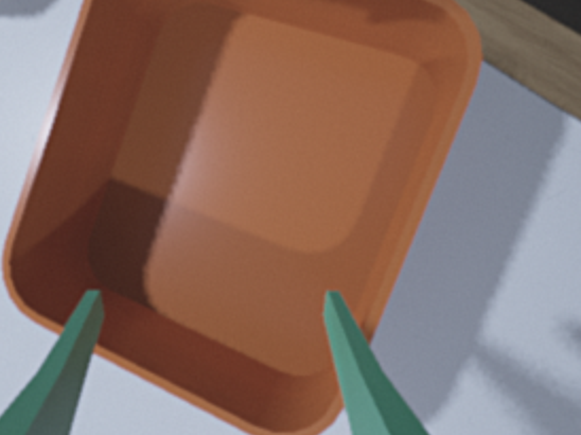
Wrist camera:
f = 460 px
In this picture, how far from the camera is the bin @ [236, 166]?
0.331 m
Less than 0.4 m between the lens and the spot at [314, 166]? Reply YES or NO.
YES
Of the spot at [412, 213] and the spot at [266, 300], which lies nearer to the camera?
The spot at [412, 213]
Is it more than 0.8 m from the camera to the spot at [350, 272]? Reply YES or NO.
NO
Quick one: depth of the spot at [509, 249]?
0.314 m
